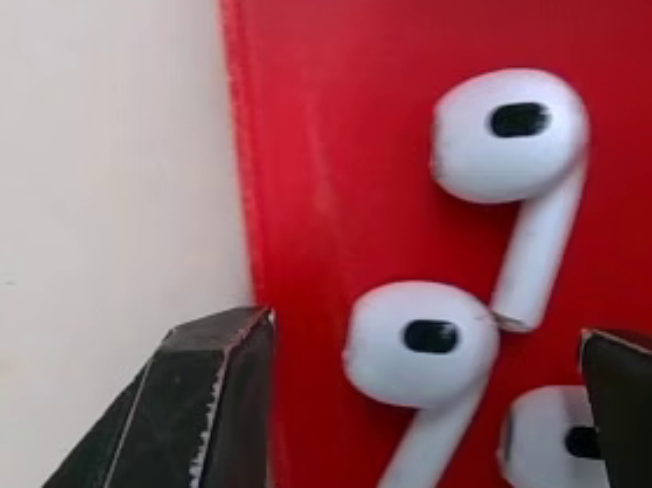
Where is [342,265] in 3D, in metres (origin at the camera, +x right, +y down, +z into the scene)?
(0.002, 0.003, 0.113)

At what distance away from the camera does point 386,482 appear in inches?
4.44

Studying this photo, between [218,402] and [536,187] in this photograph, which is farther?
[536,187]

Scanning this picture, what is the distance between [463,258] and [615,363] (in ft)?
0.074

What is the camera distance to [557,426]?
10.9cm

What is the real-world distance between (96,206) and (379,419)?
4.4 centimetres

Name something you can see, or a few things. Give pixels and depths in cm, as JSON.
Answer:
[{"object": "earbuds", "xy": [431, 346], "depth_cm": 10.3}, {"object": "red tray", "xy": [330, 10], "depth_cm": 10.8}]

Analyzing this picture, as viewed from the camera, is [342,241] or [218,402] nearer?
[218,402]

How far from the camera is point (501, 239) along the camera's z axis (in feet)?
0.369

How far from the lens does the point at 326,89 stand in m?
0.109

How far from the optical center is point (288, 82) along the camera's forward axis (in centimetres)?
10.9

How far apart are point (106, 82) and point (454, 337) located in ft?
0.168

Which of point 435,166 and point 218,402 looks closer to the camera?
point 218,402

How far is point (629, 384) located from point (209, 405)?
0.047 meters

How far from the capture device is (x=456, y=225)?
0.112 m

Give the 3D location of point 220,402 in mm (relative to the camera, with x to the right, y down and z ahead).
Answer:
(-9, 13, 77)

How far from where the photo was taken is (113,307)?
117 millimetres

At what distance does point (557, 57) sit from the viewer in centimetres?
10.9
